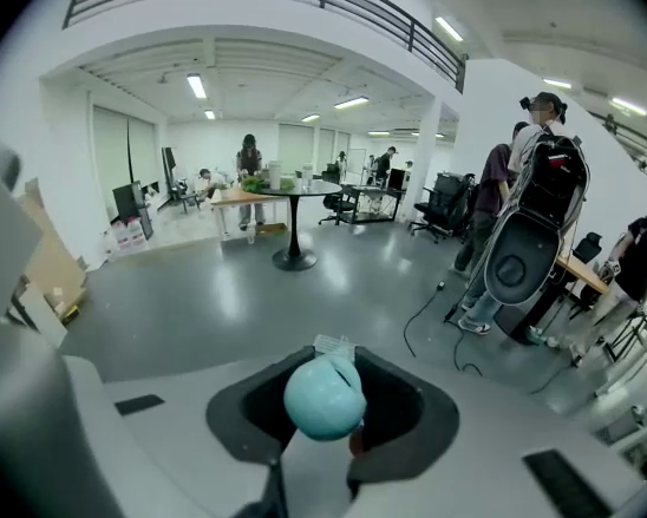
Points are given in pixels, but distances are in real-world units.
[request] Straight-line distance, the point at [396, 261] to the point at [331, 168]? Reply in plain English.
[reply] Just about 7.0 feet.
[request] Need to know the nearer one: the point at [396, 261] or the point at [331, 168]. Reply in plain English.
[reply] the point at [396, 261]
[request] Estimate the distance between the camera and the point at [397, 347]. Reply in plain English.
[reply] It's 3.3 feet away.
[request] Who's farther from the camera here, the point at [183, 288] or the point at [417, 98]? Reply in plain English.
[reply] I think the point at [417, 98].
[request] What's the camera depth reading for the point at [358, 189]? Reply in plain English.
[reply] The depth is 8.2 feet.
[request] How far away from the viewer does the point at [267, 236] sit? Reply in plain English.
[reply] Estimated at 7.3 feet.
[request] Distance, the point at [267, 236] to the point at [183, 288]? Reply in plain English.
[reply] Straight line: 3.8 feet.
